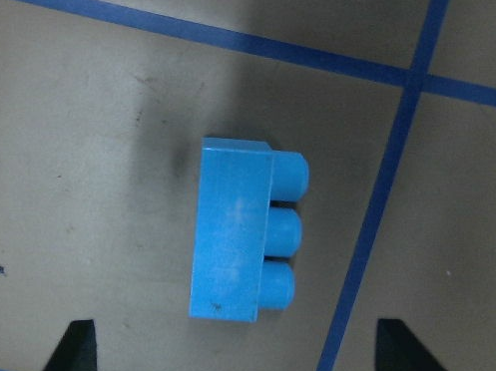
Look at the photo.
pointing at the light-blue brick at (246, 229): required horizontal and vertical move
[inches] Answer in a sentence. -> The move is 0.4 inches right and 0.5 inches up.
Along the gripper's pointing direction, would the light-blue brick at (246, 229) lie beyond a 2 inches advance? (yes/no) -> Yes.
